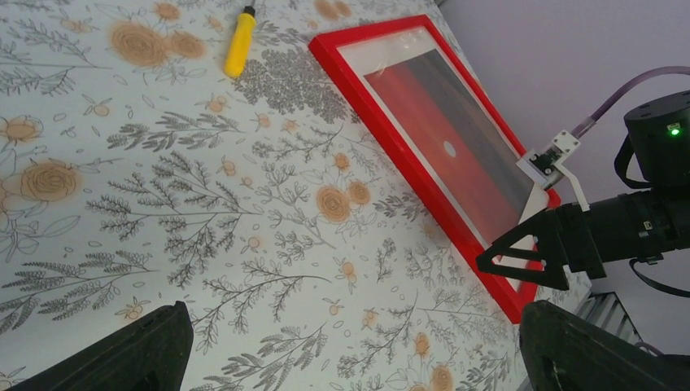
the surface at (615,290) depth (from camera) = 67 centimeters
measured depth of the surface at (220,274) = 26 centimeters
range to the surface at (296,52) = 42 centimeters
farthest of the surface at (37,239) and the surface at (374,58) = the surface at (374,58)
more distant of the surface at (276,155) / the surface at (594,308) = the surface at (594,308)
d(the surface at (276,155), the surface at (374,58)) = 25 centimeters
